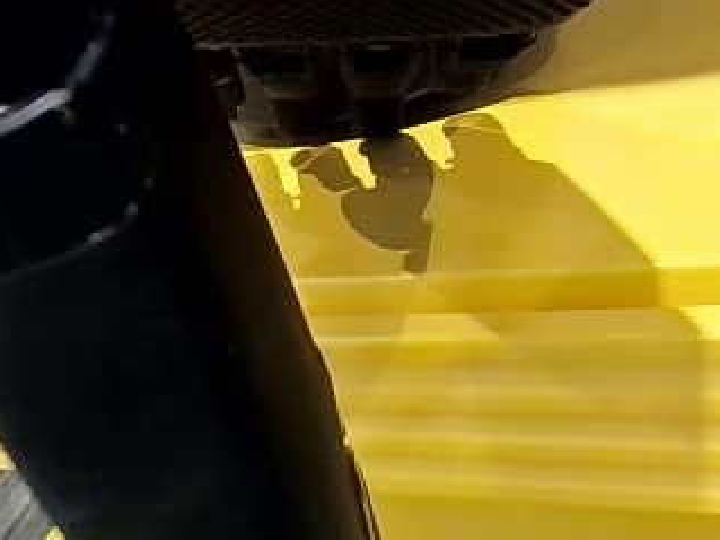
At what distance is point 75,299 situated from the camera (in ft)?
0.166

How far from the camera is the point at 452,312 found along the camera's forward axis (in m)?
0.113

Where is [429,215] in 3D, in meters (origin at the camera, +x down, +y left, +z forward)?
(-0.010, -0.013, 0.129)

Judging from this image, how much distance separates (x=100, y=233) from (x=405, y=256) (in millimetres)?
75

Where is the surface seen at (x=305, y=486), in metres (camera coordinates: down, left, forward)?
(0.022, 0.006, 0.069)

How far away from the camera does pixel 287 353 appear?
64 millimetres

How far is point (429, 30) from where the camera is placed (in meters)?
0.074

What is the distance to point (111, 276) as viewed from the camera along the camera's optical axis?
5.0 centimetres

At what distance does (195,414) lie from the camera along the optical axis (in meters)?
0.059

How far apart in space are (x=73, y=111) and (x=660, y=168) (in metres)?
0.123

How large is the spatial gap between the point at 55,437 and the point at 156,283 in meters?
0.017

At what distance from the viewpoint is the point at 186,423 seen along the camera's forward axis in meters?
0.059

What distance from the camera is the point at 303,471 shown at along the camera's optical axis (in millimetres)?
68

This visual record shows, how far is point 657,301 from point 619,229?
0.055 ft

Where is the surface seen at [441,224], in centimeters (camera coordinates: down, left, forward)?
(-0.8, -1.5, 12.6)

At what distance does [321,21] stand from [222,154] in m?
0.020

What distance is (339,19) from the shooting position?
0.069m
